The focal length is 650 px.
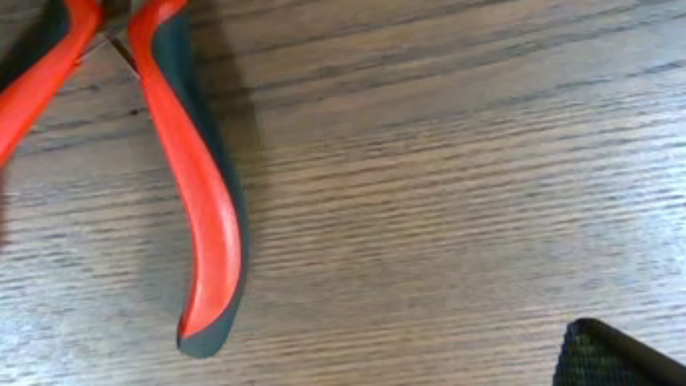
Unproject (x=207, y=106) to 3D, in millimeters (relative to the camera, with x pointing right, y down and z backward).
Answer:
(-27, -17, -124)

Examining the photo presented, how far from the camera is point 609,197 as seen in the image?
0.148 meters

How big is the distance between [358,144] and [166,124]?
0.041 m

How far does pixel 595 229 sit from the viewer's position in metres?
0.152

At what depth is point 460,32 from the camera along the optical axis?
12.7cm

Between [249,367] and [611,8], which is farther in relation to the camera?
[249,367]

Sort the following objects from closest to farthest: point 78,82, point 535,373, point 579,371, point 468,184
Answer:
point 579,371
point 78,82
point 468,184
point 535,373

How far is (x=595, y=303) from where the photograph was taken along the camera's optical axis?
0.162m

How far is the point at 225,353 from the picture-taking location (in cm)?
15.9

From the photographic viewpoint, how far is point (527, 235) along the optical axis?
0.151m

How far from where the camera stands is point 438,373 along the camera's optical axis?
168mm

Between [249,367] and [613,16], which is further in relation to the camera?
[249,367]

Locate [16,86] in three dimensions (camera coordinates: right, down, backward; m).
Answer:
(-0.059, -0.019, -0.109)

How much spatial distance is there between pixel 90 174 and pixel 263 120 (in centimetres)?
3.9

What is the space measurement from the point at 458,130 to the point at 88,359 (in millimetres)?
103

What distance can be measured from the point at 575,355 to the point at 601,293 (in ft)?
0.219

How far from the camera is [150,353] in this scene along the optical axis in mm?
156

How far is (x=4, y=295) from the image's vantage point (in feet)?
0.474

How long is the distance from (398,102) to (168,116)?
0.153 ft

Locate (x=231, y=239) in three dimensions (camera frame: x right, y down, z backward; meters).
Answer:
(-0.022, 0.009, -0.129)

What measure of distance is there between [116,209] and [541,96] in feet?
0.302

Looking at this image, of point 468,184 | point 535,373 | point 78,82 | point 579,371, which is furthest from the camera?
point 535,373

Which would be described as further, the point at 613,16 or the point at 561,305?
the point at 561,305
